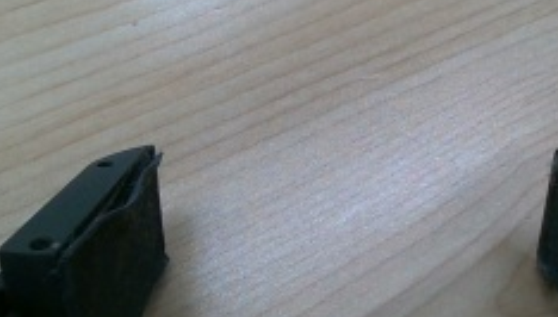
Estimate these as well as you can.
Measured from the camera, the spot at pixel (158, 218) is 9.1 cm away.
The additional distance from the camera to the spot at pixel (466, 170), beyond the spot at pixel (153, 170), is 2.7 cm.
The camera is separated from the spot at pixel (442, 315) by 10.0 cm.
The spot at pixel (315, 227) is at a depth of 10.9 cm.
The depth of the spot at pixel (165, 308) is 10.3 cm.
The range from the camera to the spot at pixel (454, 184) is 11.3 cm.
